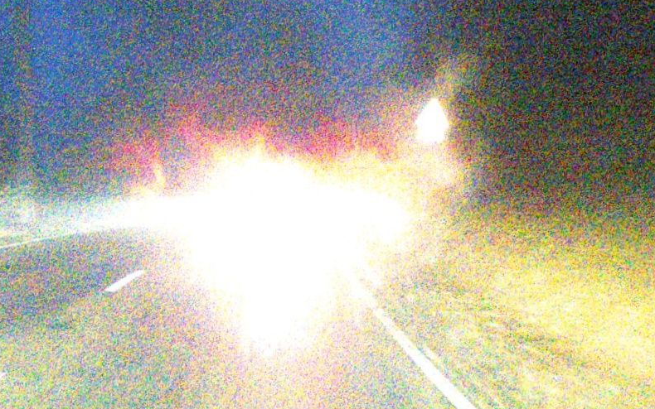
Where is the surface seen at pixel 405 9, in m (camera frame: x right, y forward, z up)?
(2.01, 34.60, 4.80)

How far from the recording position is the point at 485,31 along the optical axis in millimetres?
34601

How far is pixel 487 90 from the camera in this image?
113 ft

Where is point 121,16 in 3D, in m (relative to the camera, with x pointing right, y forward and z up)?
(-10.32, 66.39, 8.98)

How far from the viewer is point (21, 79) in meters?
48.2

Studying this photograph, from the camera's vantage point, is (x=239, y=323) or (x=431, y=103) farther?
(x=431, y=103)

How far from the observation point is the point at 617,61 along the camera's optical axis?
26208 millimetres

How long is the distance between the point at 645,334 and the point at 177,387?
12.4ft

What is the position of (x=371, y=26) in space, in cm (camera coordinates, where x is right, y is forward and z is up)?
(111, 3466, 438)

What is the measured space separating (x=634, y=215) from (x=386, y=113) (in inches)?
780

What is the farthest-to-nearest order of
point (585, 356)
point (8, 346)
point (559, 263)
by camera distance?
point (559, 263), point (8, 346), point (585, 356)

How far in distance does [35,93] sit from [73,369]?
39290 millimetres

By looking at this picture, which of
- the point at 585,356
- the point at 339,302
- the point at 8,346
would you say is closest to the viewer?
the point at 585,356

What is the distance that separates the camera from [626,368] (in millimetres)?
10422

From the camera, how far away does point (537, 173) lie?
34.4 metres

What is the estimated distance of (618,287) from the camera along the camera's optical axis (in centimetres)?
1276

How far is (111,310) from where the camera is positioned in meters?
15.5

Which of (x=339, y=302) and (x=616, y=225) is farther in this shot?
(x=339, y=302)

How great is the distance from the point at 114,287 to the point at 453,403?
9983 mm

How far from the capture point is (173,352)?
11.8m

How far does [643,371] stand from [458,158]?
2469 centimetres

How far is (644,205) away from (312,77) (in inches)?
778

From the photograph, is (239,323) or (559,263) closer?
(239,323)
